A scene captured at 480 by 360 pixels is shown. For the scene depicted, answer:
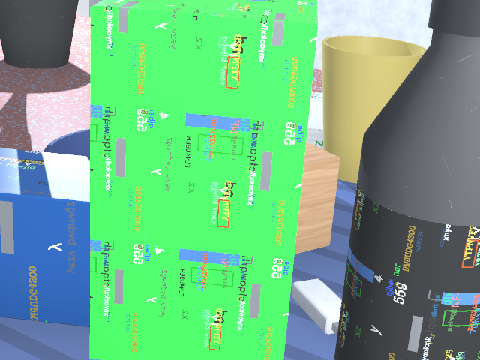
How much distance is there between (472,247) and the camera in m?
0.281

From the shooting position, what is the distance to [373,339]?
1.004 feet

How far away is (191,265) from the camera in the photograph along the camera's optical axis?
289 millimetres

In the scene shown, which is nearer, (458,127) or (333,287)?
(458,127)

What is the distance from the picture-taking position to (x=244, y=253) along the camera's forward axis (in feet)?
0.937

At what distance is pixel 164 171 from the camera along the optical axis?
0.910ft

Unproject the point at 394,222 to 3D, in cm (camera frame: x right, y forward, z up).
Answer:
(5.6, 28.8, -1.5)

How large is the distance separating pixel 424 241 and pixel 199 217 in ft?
0.267

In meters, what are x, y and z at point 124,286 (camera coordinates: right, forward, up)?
(-0.043, 0.295, -0.040)

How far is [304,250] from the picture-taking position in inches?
20.14

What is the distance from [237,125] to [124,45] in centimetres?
4.6

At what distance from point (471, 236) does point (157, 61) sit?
0.414 feet

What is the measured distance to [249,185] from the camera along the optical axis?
276 millimetres

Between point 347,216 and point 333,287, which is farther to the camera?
point 347,216

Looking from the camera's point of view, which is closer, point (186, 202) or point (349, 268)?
point (186, 202)

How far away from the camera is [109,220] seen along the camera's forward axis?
0.938ft

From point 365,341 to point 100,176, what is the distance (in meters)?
0.122
